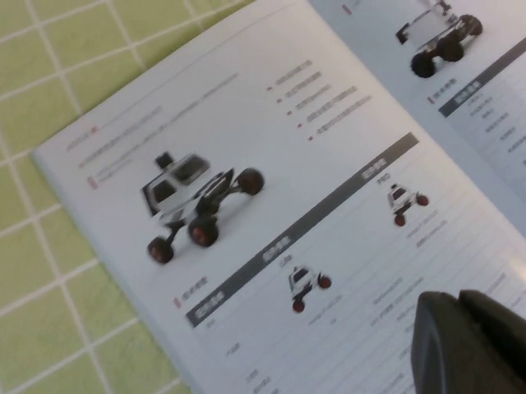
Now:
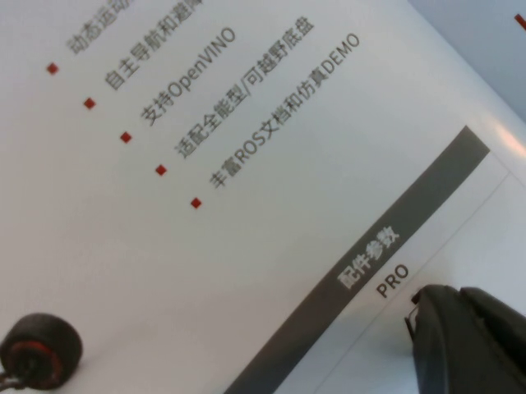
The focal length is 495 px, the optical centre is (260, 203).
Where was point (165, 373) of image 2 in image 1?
[286, 225]
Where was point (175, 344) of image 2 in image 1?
[291, 216]
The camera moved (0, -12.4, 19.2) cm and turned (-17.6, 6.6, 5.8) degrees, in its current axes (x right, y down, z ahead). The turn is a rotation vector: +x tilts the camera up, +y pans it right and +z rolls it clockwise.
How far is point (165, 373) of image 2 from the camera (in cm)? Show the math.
Same point in image 1: (286, 225)
Lens distortion: small
Without the rotation = (286, 225) rotated by (17.6, -6.6, -5.8) degrees = (223, 70)
Shift in y = 70 − 373 = -303 px
Pixels from centre = 70 − 203 = -133 px
Depth = (focal length × move down − pixels from centre × move ahead) / shift = (495 × (-12.4) − (-133) × 19.2) / (-303) = (-6138 − (-2553.6)) / (-303) = -3584.4 / (-303) = 11.8 cm
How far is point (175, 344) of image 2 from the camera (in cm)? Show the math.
Same point in image 1: (291, 216)
Lens distortion: small
Without the rotation = (291, 216) rotated by (17.6, -6.6, -5.8) degrees = (227, 60)
Shift in y = 60 − 344 = -284 px
Pixels from centre = 60 − 203 = -143 px
Depth = (focal length × move down − pixels from centre × move ahead) / shift = (495 × (-12.4) − (-143) × 19.2) / (-284) = (-6138 − (-2745.6)) / (-284) = -3392.4 / (-284) = 11.9 cm
